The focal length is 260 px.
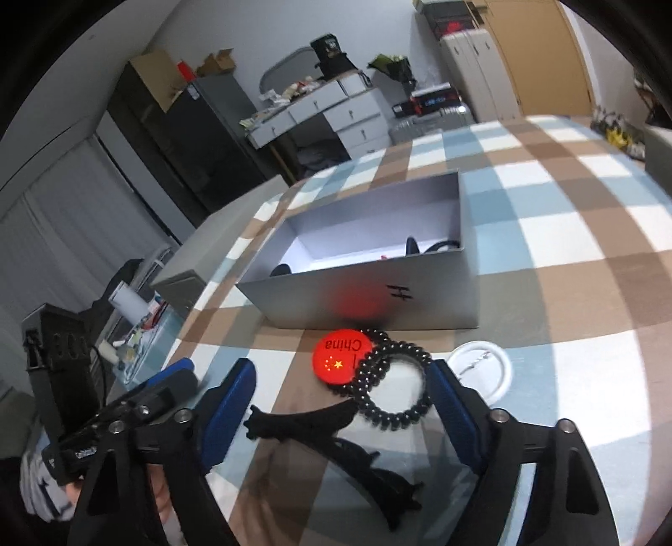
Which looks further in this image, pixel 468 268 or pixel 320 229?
pixel 320 229

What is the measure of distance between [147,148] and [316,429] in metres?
3.058

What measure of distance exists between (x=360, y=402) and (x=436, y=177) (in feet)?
0.550

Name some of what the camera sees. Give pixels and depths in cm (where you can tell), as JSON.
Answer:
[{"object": "red round badge", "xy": [338, 357], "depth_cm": 17.0}, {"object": "checked tablecloth", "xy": [567, 235]}, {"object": "white round badge", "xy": [485, 372], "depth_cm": 12.4}, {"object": "open grey box", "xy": [378, 298], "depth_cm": 15.8}, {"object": "black coiled bracelet", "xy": [393, 380]}]

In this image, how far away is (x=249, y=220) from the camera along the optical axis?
54.2 centimetres

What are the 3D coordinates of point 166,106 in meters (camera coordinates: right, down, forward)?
(-1.577, -1.655, 1.439)

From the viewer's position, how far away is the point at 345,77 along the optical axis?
1172 millimetres

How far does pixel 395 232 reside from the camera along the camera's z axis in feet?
0.759

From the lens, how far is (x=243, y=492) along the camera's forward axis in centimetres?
13.6

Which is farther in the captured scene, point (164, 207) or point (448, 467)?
point (164, 207)

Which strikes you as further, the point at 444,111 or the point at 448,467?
the point at 444,111

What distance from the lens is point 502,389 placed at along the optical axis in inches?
4.40

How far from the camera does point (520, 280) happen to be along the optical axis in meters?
0.151

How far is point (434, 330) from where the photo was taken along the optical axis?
0.164m

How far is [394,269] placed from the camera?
13.5 centimetres

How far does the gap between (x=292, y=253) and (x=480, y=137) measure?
0.380 meters

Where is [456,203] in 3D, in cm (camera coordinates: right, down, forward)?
(9.1, -7.1, 18.6)

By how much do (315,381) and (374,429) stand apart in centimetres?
6.3
